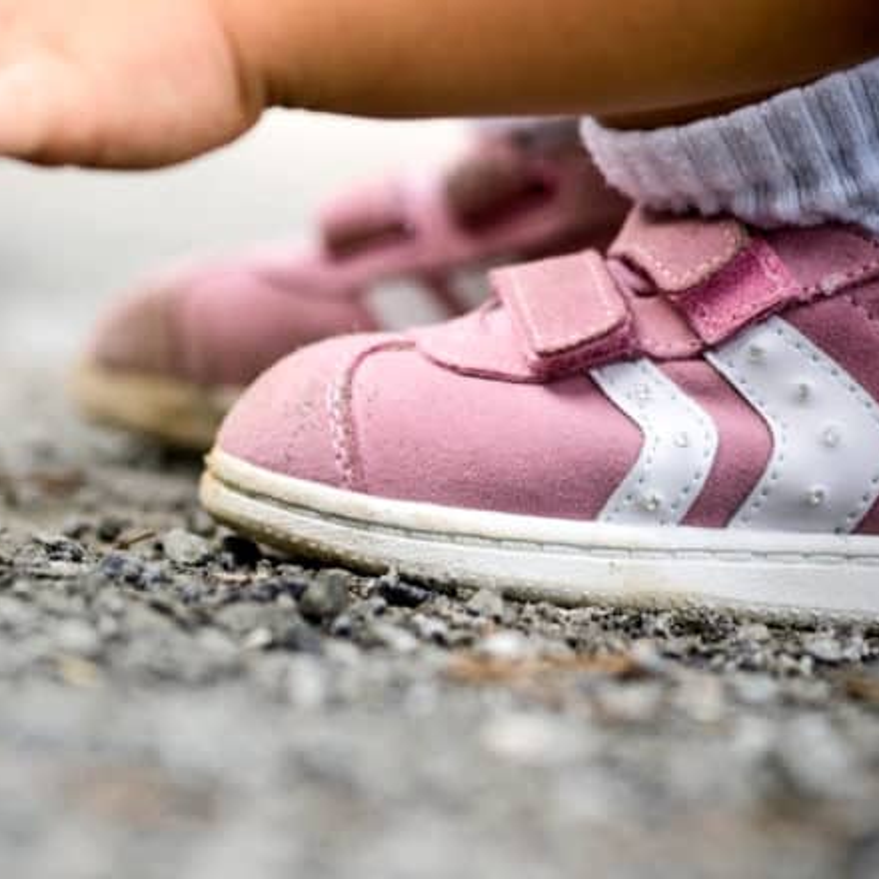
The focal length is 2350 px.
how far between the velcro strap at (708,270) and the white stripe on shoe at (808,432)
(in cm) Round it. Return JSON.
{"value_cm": 3}
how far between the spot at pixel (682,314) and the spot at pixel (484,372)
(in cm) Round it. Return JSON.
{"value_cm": 3}
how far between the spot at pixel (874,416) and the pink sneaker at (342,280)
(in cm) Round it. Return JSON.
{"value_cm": 13}
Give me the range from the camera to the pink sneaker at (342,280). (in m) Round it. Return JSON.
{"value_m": 0.45}
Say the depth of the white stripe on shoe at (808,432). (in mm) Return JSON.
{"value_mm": 343}
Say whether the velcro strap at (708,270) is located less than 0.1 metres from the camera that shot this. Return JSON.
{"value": false}
